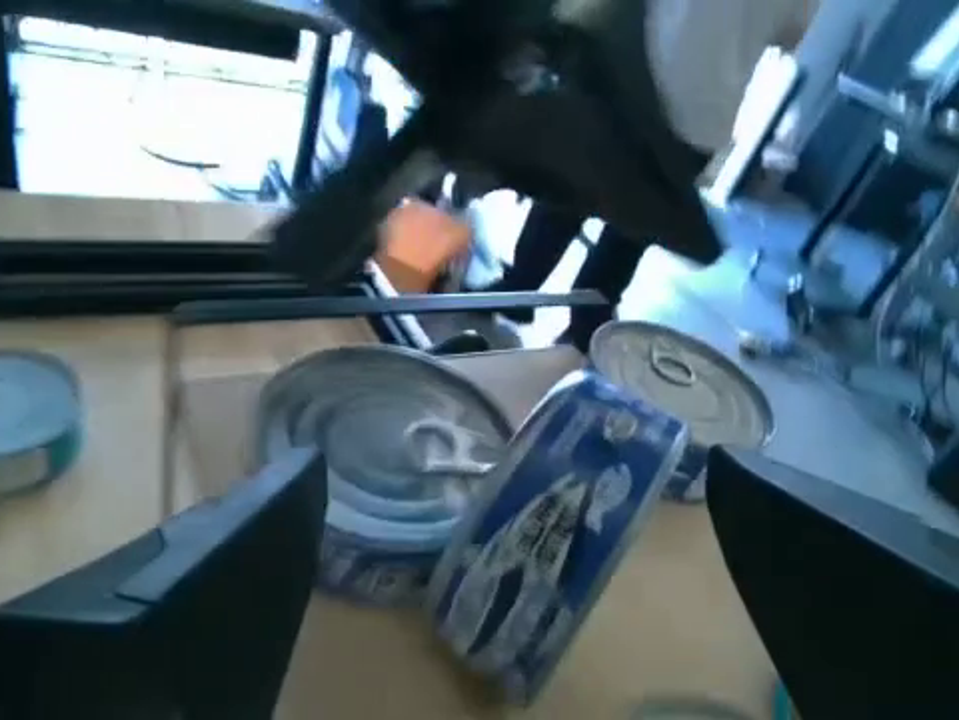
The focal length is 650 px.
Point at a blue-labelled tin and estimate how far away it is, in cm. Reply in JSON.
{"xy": [408, 431], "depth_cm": 20.6}
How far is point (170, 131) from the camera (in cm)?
265.7
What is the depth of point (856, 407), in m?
2.64
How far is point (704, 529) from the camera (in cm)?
26.0
